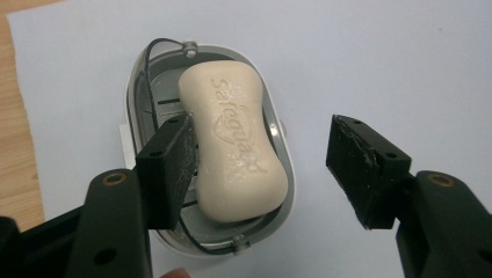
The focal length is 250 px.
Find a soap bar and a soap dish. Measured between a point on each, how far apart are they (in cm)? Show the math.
Soap bar: pixel (234, 144), depth ≈ 13.6 cm
Soap dish: pixel (136, 92), depth ≈ 15.0 cm
Offset in the image plane ≈ 6.7 cm
Depth offset = 15.0 - 13.6 = 1.4 cm
Straight-line distance = sqrt(offset in the image plane^2 + depth offset^2) = sqrt(6.7^2 + 1.4^2) = 6.8 cm
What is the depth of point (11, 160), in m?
0.173
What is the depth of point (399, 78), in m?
0.219
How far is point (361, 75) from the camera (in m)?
0.217
